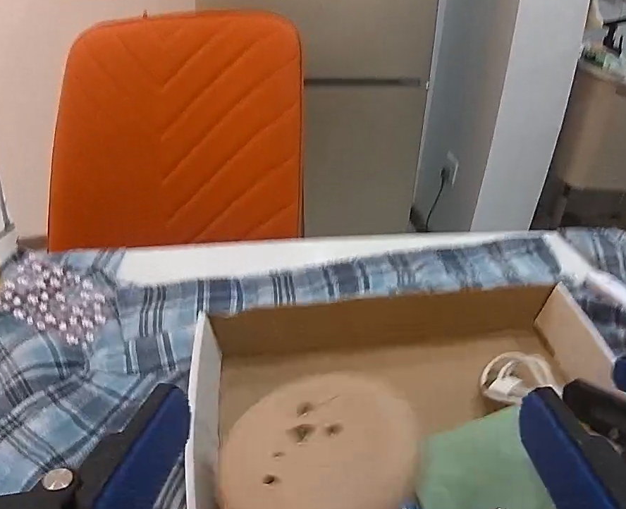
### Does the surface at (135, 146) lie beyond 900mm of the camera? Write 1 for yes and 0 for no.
0

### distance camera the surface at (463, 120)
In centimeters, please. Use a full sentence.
The distance from the camera to the surface at (463, 120) is 125.5cm.

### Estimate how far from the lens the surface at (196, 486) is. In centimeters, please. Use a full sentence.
Seen from the camera, the surface at (196, 486) lies at a depth of 16.0cm.

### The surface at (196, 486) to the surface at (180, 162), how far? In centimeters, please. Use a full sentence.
The segment joining the surface at (196, 486) and the surface at (180, 162) has a length of 42.6cm.

